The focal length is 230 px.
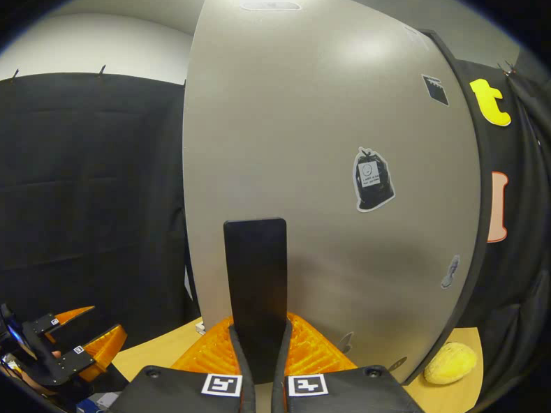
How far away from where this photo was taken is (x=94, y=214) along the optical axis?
63.5 cm

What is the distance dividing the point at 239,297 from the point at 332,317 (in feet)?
0.282

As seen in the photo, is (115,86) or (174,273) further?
(174,273)

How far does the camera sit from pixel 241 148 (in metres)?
0.169

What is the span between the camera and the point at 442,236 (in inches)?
4.92

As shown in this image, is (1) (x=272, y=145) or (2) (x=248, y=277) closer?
(2) (x=248, y=277)

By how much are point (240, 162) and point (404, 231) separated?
13.6cm

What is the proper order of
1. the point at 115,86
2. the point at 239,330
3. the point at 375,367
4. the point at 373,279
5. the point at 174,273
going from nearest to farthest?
1. the point at 375,367
2. the point at 239,330
3. the point at 373,279
4. the point at 115,86
5. the point at 174,273

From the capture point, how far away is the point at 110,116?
2.048ft

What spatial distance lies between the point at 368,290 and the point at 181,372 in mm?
137

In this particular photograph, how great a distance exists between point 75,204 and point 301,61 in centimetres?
87.5

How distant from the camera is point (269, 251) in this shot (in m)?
0.124

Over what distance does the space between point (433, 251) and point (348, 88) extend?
146 millimetres

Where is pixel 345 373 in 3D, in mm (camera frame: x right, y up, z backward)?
(31, -78, -64)

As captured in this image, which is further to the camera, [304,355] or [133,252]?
[133,252]

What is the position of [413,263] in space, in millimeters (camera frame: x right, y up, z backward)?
(100, -44, -132)

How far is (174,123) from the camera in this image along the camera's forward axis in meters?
0.836

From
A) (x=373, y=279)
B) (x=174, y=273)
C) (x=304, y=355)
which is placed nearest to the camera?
(x=304, y=355)

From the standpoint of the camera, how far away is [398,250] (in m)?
0.136

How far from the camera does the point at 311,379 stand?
0.203ft

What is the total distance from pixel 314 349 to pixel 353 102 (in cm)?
18.1

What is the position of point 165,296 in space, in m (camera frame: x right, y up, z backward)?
(-0.516, -0.474, -0.866)

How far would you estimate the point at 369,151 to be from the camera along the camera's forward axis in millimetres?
139
